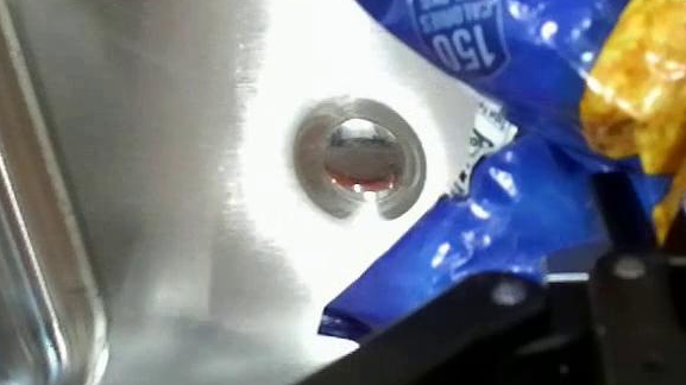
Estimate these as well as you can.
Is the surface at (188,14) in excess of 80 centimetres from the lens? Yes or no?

No.

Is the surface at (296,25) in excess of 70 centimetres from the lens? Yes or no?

No.

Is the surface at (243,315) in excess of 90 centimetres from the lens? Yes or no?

No.

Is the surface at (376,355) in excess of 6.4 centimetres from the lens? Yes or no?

Yes.

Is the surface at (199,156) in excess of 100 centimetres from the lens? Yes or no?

No.

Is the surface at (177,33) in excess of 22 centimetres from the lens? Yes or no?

Yes.

